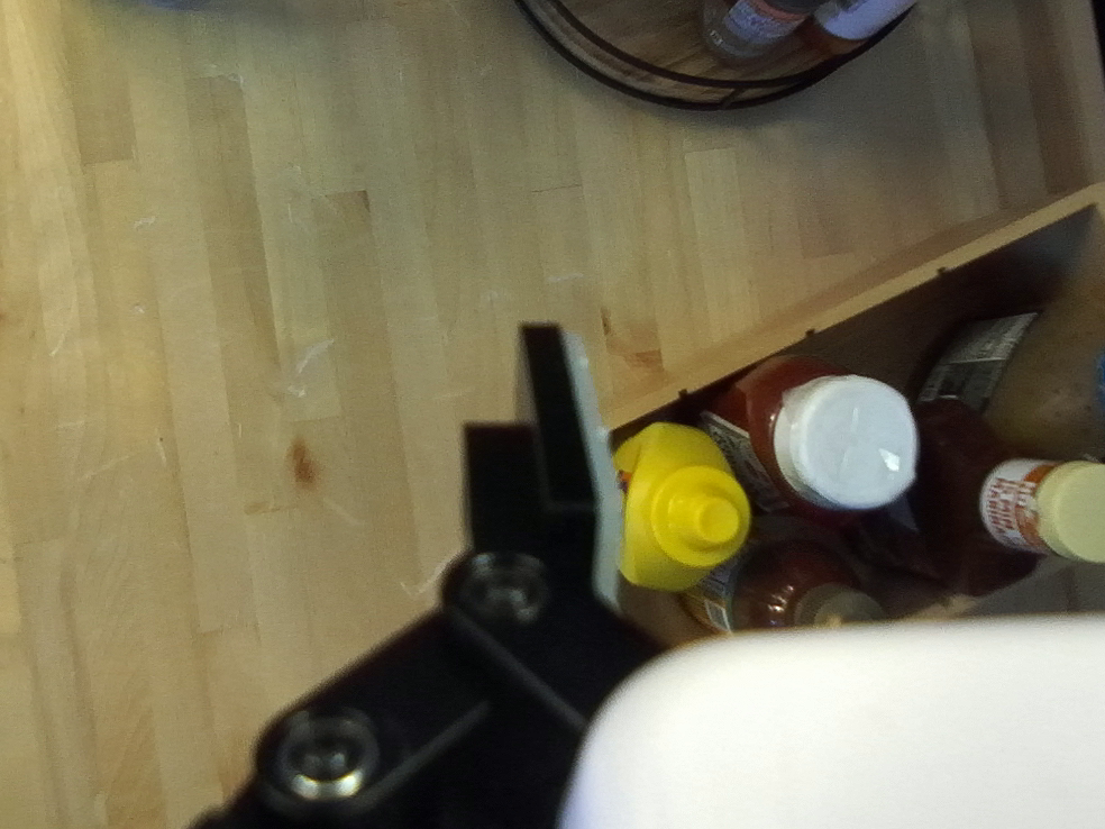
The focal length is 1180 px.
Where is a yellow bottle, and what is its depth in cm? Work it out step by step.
Pixel: (684, 511)
Opposite edges: (677, 424), (689, 587)
Span in pixels = √((689 - 677)² + (587 - 424)²) = 163 px
Physical span ≈ 6.8 cm
Depth = focal length · physical span / span in pixels = 1180 · 6.8 / 163 = 49.2 cm
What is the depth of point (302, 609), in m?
0.591
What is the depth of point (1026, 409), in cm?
48.5
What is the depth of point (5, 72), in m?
0.594
